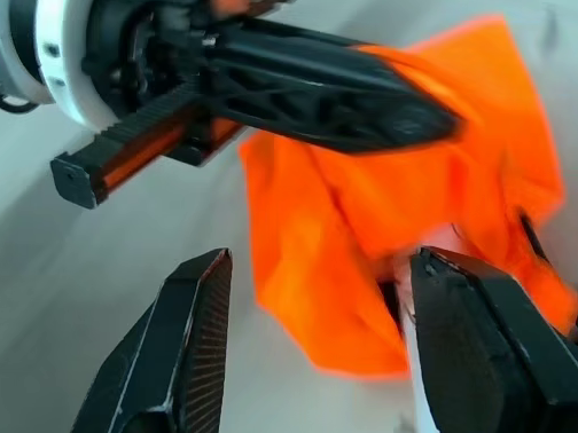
What depth does the camera see the spot at pixel column 555, row 15 at?
A. 9 inches
B. 6 inches
A
What depth would a depth sensor at the camera report for the spot at pixel column 352, row 222?
A. 21 inches
B. 10 inches
C. 7 inches
D. 15 inches
C
Distance of the spot at pixel column 352, row 236 from the lens?
A. 4 inches
B. 13 inches
C. 7 inches
D. 23 inches
C
How far into the scene is the spot at pixel column 73, row 191, counting from the camera?
A. 2 inches
B. 7 inches
C. 3 inches
D. 5 inches
D
please estimate depth for the spot at pixel column 418, row 88
A. 3 inches
B. 8 inches
C. 5 inches
D. 2 inches
C
distance camera the spot at pixel column 320, row 180
A. 8 inches
B. 19 inches
C. 30 inches
D. 12 inches
A
